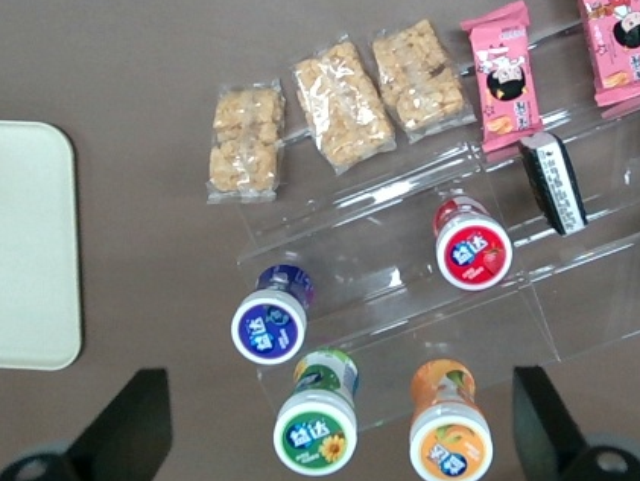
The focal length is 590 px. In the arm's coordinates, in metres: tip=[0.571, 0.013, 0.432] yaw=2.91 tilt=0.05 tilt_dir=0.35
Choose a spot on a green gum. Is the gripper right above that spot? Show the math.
Green gum: at (316, 420)
Spot straight below the gripper: (392, 158)
Offset right in the image ~ -0.046 m
Offset up in the image ~ -0.143 m
Image right, in the arm's axes = (cos(yaw), sin(yaw)) = (cos(2.91), sin(2.91)) = (-0.973, 0.230)
Image up, in the arm's axes = (-sin(yaw), cos(yaw)) = (-0.230, -0.973)
Move = offset right * image right + offset up * image up = -0.046 * (-0.973, 0.230) + (-0.143) * (-0.230, -0.973) = (0.078, 0.129) m
New position = tip + move = (0.571, 0.013) + (0.078, 0.129) = (0.649, 0.142) m
Length of the move = sqrt(0.078**2 + 0.129**2) = 0.151 m
Lined up (within 0.02 m)? 0.151 >= 0.02, so no
